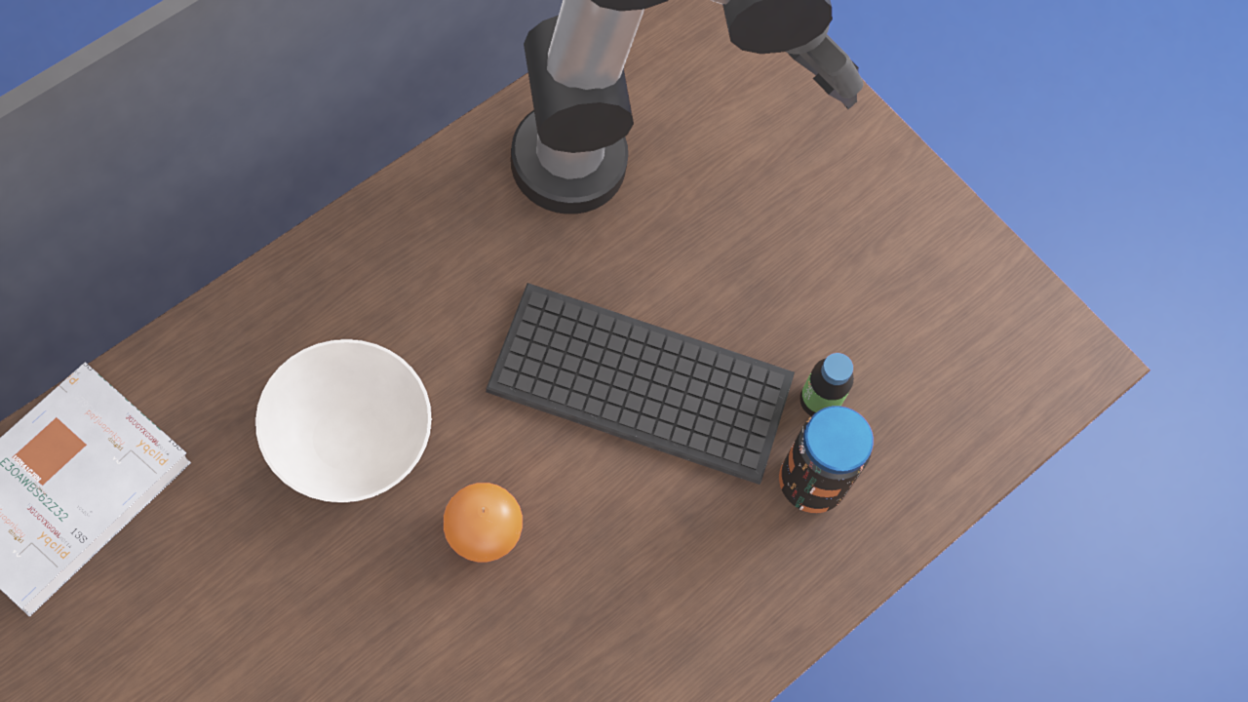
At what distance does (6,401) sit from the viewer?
6.470 ft

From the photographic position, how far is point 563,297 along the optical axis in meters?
1.756

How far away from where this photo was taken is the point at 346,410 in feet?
5.560

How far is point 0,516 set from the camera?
159.2 centimetres

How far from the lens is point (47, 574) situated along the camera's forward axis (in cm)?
157.5

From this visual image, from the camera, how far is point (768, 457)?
1.709 meters

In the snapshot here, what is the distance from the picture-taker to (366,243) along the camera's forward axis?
69.88 inches

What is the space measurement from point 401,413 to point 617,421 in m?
0.223

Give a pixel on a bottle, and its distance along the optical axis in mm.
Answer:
[827,383], 1676 mm

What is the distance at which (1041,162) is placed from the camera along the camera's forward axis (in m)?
2.908

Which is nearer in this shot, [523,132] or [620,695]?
[620,695]

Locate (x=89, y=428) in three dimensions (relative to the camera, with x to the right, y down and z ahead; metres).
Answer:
(-0.531, 0.077, 1.635)

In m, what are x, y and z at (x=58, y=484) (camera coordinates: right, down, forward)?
(-0.553, 0.130, 1.610)

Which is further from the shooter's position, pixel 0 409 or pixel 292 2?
pixel 0 409

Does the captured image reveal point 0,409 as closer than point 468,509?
No

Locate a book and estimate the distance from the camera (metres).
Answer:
[74, 483], 1.612 metres

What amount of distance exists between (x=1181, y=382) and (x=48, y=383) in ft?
5.918

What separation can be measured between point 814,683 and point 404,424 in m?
1.064

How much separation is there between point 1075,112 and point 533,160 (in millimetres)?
1492
